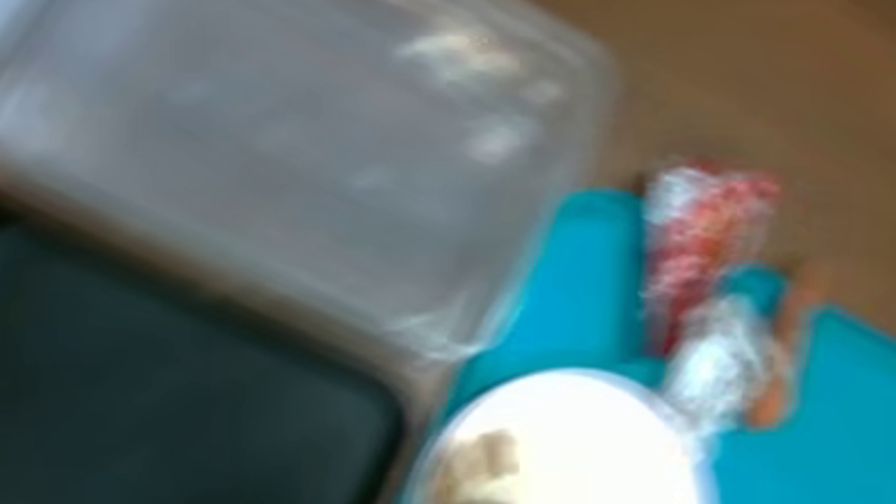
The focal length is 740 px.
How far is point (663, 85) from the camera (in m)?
0.525
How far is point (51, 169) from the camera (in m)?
0.412
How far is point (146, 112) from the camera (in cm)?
43.3
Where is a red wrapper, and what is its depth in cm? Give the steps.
Pixel: (708, 198)
Edges: (653, 351), (724, 162)
Span in the image = √((724 - 653)² + (351 - 162)²) = 202 px
Real span ≈ 13.1 cm
Distance = focal length × real span / span in the image = 740 × 13.1 / 202 = 48.0 cm
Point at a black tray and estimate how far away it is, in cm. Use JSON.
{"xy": [57, 400], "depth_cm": 40.2}
